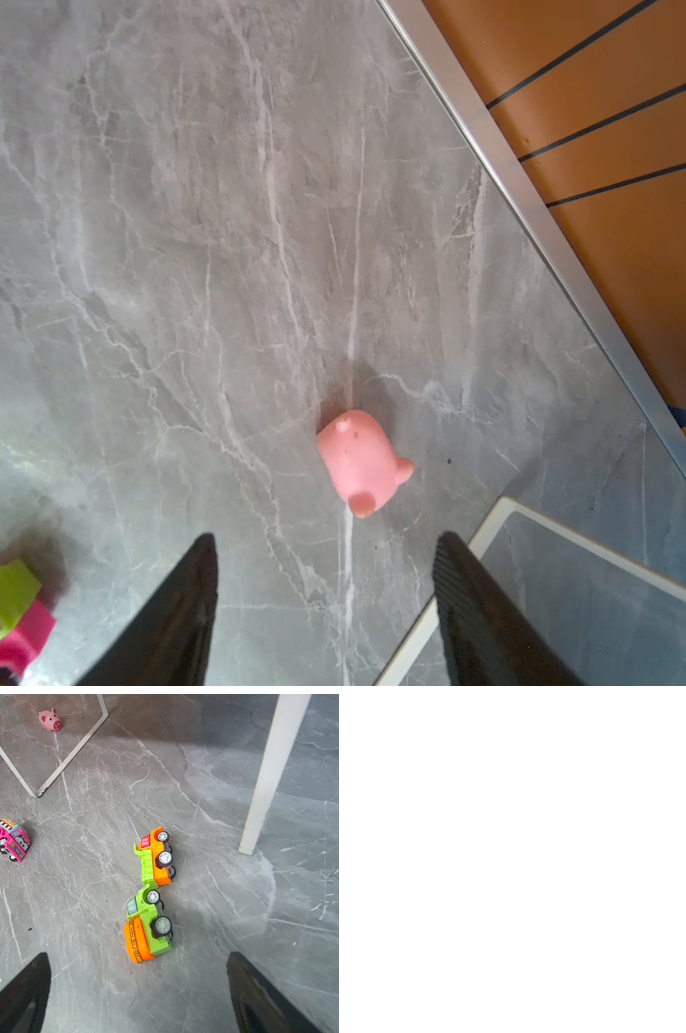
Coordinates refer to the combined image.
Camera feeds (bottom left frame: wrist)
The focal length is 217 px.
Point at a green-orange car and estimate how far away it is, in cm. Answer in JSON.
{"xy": [147, 925], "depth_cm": 16.3}
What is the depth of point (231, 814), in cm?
22.9
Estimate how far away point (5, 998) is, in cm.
6.9
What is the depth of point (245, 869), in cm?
19.4
